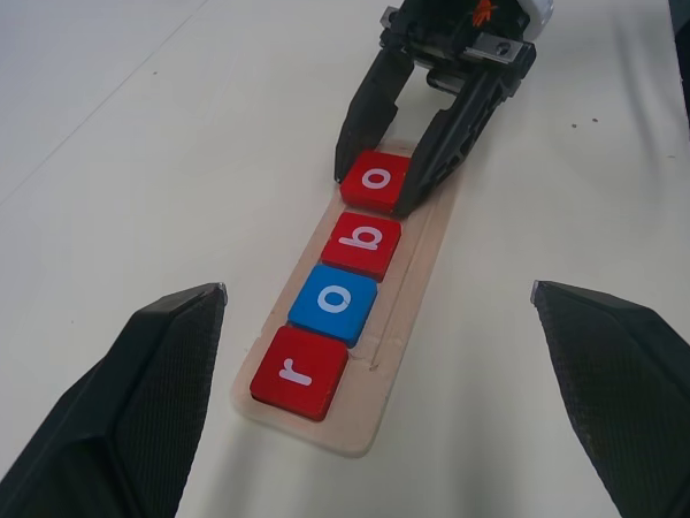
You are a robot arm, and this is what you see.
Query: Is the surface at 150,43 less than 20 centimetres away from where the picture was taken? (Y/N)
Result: N.
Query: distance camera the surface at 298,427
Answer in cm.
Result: 16.8 centimetres.
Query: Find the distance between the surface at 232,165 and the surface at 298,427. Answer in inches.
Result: 6.4 inches.
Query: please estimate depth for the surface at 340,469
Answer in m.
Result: 0.161 metres.
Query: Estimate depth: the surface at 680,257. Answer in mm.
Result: 194 millimetres.
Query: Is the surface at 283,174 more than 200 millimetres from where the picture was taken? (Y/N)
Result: Y.
